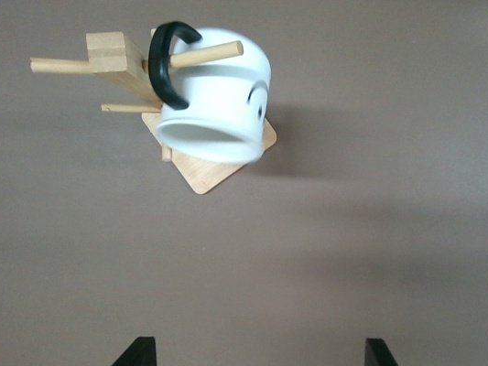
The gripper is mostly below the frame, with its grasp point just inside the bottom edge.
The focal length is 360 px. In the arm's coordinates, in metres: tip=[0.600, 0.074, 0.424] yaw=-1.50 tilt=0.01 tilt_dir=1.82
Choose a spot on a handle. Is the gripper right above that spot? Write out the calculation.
Handle: at (179, 29)
Where the gripper would land: (280, 237)
Gap right in the image ≈ -0.063 m
Gap up in the image ≈ 0.195 m
Image right, in the arm's axes = (cos(yaw), sin(yaw)) = (cos(-1.50), sin(-1.50)) = (0.071, -0.997)
Image up, in the arm's axes = (-sin(yaw), cos(yaw)) = (0.997, 0.071)
Move = gap right × image right + gap up × image up = -0.063 × (0.071, -0.997) + 0.195 × (0.997, 0.071) = (0.190, 0.077) m
Goal = tip + move = (0.600, 0.074) + (0.190, 0.077) = (0.790, 0.151) m
Length of the move = √(0.190² + 0.077²) = 0.205 m
Lined up (within 0.02 m)? 0.205 ≥ 0.02, so no
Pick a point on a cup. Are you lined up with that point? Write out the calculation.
Cup: at (216, 100)
Where the gripper would land: (280, 237)
Gap right in the image ≈ -0.041 m
Gap up in the image ≈ 0.148 m
Image right, in the arm's axes = (cos(yaw), sin(yaw)) = (cos(-1.50), sin(-1.50)) = (0.071, -0.997)
Image up, in the arm's axes = (-sin(yaw), cos(yaw)) = (0.997, 0.071)
Move = gap right × image right + gap up × image up = -0.041 × (0.071, -0.997) + 0.148 × (0.997, 0.071) = (0.145, 0.051) m
Goal = tip + move = (0.600, 0.074) + (0.145, 0.051) = (0.745, 0.125) m
Length of the move = √(0.145² + 0.051²) = 0.154 m
Lined up (within 0.02 m)? 0.154 ≥ 0.02, so no
